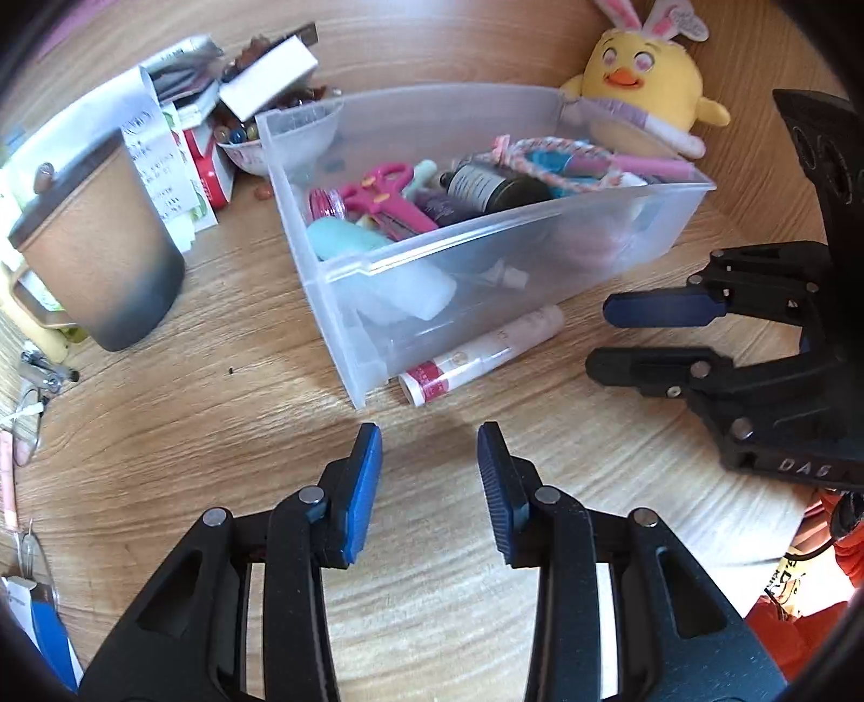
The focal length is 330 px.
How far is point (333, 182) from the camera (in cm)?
20.7
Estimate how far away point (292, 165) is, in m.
0.180
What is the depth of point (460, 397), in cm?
14.1
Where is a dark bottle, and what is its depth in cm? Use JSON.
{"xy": [497, 187], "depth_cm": 13.7}
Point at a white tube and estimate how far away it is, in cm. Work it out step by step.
Position in the image: (480, 354)
Edges: (476, 339), (492, 370)
Size in the image = √((492 − 476)² + (370 − 339)²) = 35 px
Real size ≈ 1.5 cm
Depth = focal length × real size / size in the image = 330 × 1.5 / 35 = 14.1 cm
